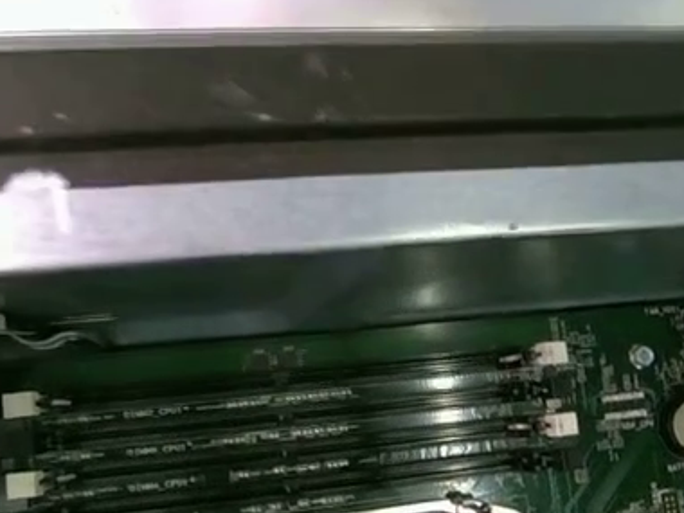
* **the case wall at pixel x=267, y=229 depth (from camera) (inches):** 2.4
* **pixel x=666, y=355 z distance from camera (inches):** 9.3
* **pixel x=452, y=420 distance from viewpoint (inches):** 8.4
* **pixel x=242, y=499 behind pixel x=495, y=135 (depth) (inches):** 5.0
